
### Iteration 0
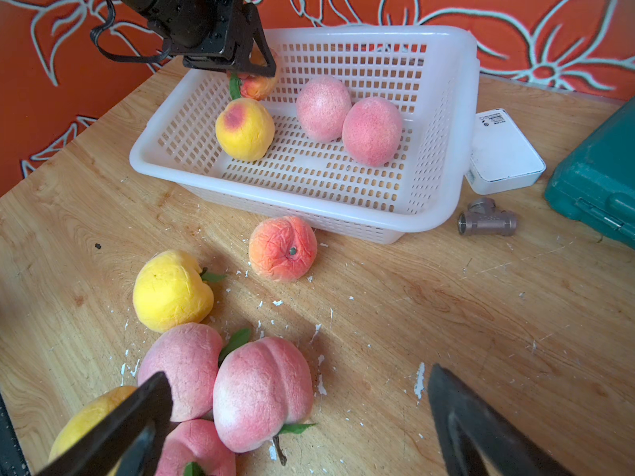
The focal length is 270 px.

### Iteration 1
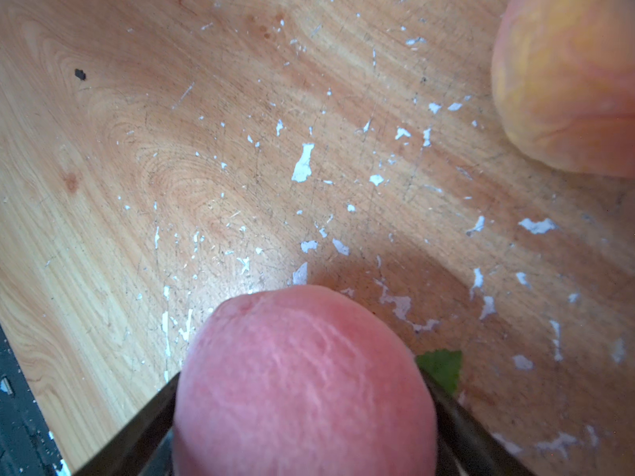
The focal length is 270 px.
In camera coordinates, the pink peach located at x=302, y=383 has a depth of 61 millimeters.
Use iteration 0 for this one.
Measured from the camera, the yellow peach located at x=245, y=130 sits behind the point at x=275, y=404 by 157 millimeters.
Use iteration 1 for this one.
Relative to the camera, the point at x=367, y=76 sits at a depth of 132 millimeters.
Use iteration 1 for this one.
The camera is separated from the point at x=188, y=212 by 152 millimeters.
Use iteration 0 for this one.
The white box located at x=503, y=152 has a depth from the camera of 326 millimeters.
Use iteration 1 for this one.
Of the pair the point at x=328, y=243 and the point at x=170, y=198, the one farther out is the point at x=170, y=198.
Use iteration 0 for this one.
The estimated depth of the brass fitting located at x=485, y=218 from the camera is 289 millimeters.
